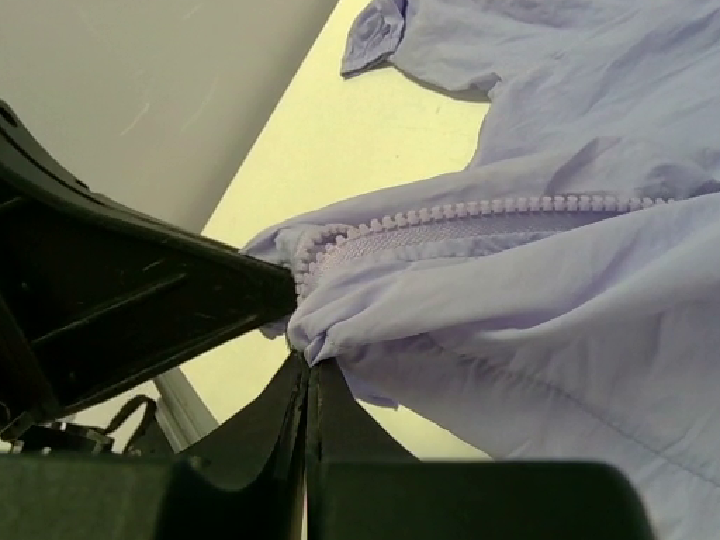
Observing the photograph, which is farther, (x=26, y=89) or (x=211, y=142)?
(x=211, y=142)

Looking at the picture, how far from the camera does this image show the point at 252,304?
17.5 centimetres

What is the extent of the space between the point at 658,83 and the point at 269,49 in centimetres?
55.9

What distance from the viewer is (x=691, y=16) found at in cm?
33.6

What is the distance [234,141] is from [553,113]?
505 millimetres

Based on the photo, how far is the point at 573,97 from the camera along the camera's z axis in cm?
36.9

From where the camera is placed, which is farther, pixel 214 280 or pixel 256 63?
pixel 256 63

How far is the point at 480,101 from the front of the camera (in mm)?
456

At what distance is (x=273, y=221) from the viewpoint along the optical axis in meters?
0.609

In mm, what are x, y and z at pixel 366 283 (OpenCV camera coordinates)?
(2, 4, 148)

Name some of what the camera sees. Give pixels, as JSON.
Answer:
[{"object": "toothed zipper track", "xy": [477, 217]}]

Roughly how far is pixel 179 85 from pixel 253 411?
70.3 cm

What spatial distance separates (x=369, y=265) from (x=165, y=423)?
1.638 feet

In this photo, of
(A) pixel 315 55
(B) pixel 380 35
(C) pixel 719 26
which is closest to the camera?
(C) pixel 719 26

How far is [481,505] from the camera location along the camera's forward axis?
0.032 meters

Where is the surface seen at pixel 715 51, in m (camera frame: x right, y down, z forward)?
(0.199, -0.122, 0.322)

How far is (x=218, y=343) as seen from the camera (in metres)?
0.174

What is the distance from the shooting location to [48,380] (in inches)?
6.08
